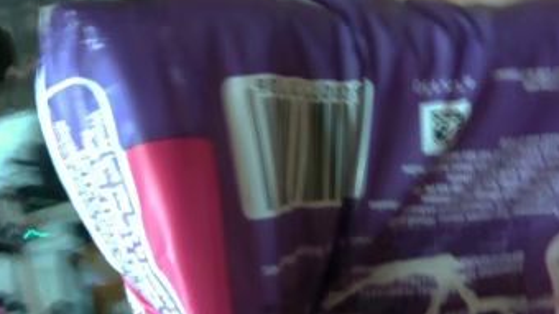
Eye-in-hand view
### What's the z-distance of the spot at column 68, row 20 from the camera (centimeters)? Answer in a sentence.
The spot at column 68, row 20 has a depth from the camera of 7.9 centimeters.

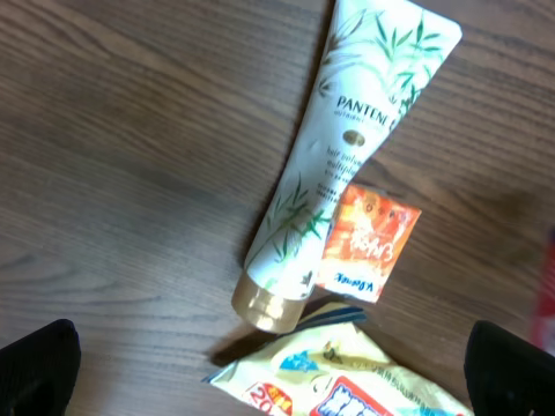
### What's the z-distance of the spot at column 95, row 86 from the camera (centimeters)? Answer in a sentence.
The spot at column 95, row 86 has a depth from the camera of 22.5 centimeters.

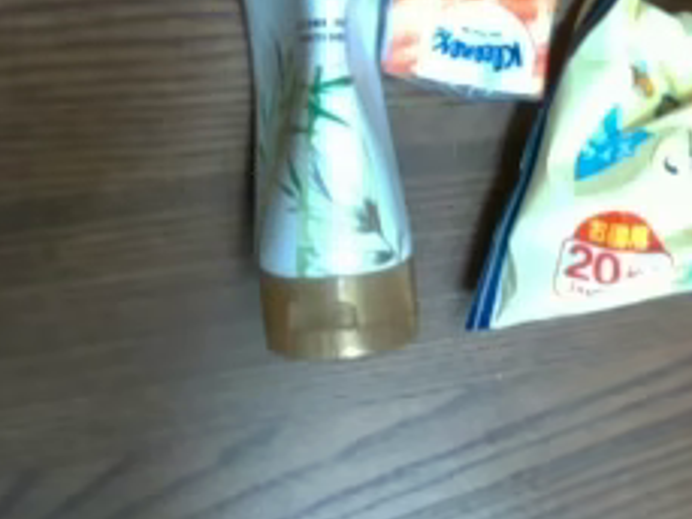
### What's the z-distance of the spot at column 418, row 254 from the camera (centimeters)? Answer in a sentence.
The spot at column 418, row 254 has a depth from the camera of 34.7 centimeters.

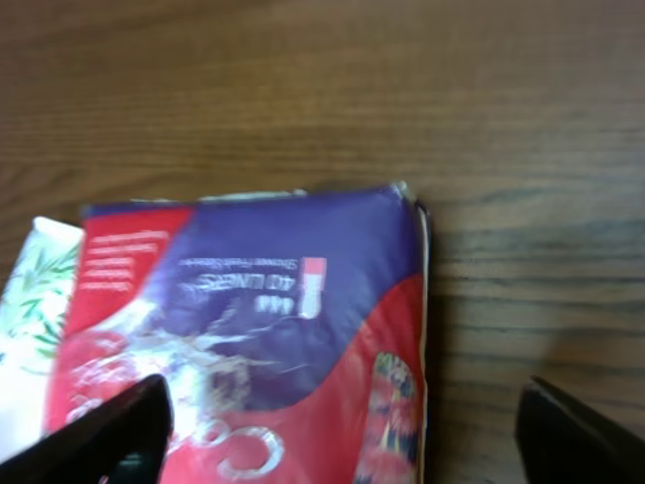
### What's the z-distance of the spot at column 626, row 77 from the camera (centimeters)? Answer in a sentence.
The spot at column 626, row 77 has a depth from the camera of 13.3 centimeters.

